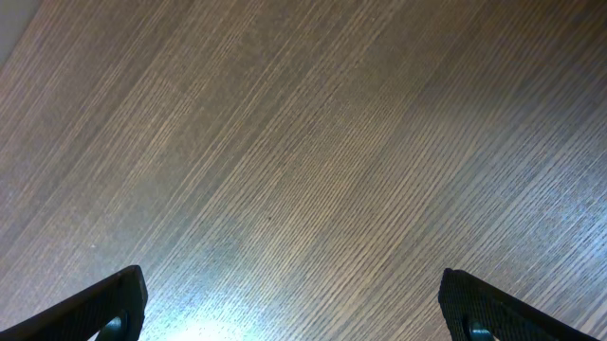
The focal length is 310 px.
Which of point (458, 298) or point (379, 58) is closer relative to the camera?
point (458, 298)

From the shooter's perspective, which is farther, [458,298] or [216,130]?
[216,130]

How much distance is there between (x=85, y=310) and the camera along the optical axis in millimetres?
67

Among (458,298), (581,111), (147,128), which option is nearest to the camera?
(458,298)

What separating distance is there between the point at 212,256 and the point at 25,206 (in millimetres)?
193

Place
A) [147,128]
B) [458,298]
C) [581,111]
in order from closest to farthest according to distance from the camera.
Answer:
[458,298] → [581,111] → [147,128]

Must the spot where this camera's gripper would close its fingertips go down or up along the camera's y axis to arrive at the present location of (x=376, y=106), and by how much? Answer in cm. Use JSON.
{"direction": "up", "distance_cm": 8.2}

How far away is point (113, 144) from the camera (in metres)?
0.27

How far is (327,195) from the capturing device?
0.23m

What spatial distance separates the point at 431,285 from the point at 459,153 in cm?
9.6

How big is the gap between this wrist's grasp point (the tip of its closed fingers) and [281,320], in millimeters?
164

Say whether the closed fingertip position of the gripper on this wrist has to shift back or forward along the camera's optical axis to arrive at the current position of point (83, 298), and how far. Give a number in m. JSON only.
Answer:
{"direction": "back", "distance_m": 0.026}

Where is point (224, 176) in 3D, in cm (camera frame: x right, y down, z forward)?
(-6.2, 0.6, 24.9)

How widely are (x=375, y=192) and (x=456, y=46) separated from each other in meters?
0.12

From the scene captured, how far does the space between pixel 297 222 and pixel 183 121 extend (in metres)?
0.13

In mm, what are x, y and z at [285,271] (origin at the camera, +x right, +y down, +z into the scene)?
(-11, 79, 237)

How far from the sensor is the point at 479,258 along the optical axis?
212 millimetres

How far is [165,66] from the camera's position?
26.3cm

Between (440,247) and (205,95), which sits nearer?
(440,247)

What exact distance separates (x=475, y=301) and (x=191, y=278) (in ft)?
0.74

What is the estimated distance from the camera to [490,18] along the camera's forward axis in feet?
0.71

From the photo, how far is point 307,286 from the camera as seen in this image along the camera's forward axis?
233mm

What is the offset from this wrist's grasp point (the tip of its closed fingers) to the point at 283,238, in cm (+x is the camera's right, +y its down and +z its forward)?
(-1.3, 1.8, 14.3)

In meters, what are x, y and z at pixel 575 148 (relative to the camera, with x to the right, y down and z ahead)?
(0.184, -0.014, 0.205)

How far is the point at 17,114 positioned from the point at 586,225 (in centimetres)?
47.5

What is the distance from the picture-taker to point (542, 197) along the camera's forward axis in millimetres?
207

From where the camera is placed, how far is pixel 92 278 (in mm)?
268
